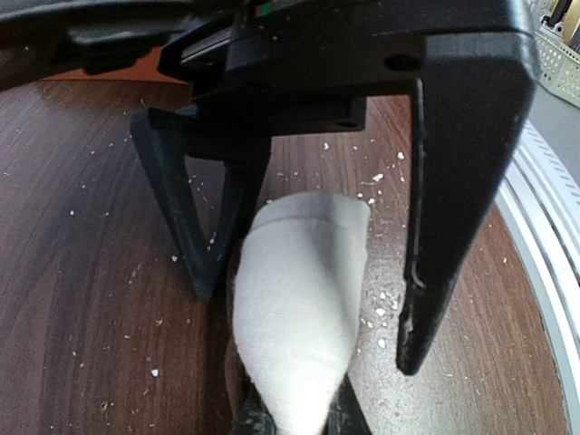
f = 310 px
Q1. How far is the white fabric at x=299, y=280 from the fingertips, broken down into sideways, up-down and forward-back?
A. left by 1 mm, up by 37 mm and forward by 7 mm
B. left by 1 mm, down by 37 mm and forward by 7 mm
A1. A. left by 1 mm, up by 37 mm and forward by 7 mm

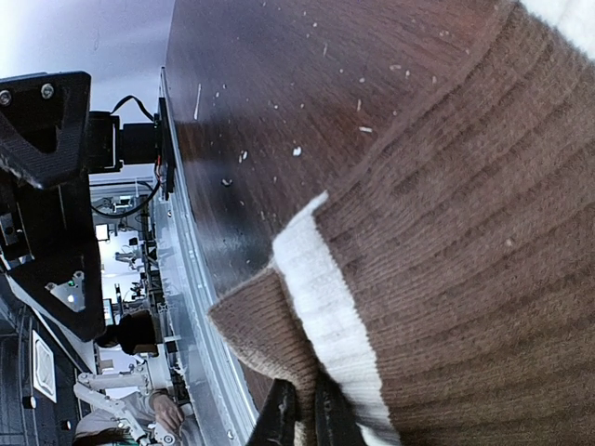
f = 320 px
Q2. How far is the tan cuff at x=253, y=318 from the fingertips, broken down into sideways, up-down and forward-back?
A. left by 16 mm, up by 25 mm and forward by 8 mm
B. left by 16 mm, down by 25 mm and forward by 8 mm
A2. A. left by 16 mm, up by 25 mm and forward by 8 mm

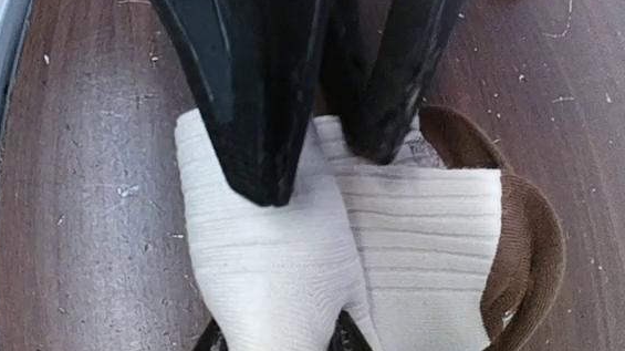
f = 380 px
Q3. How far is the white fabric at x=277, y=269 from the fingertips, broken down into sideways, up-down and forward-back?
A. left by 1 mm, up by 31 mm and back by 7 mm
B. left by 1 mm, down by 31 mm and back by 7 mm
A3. A. left by 1 mm, up by 31 mm and back by 7 mm

